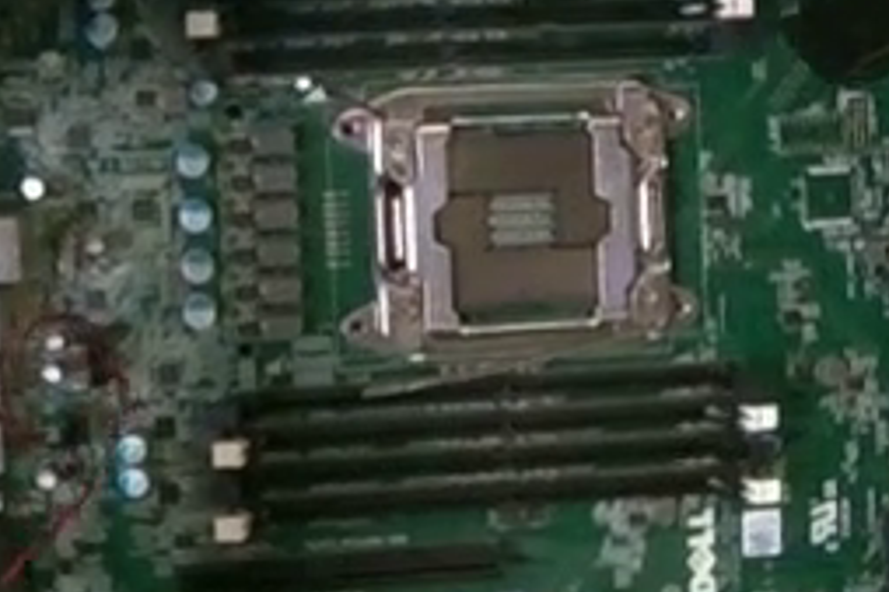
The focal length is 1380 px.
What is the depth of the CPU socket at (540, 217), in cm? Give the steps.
Physical size ~ 8.3 cm
Endpoints: (375, 223), (666, 213)
Size in the image = sqrt((666 - 375)**2 + (223 - 213)**2) = 291 px
Depth = focal length * physical size / size in the image = 1380 * 8.3 / 291 = 39.4 cm
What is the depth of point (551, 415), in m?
0.392
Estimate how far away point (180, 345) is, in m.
0.386
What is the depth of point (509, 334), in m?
0.391
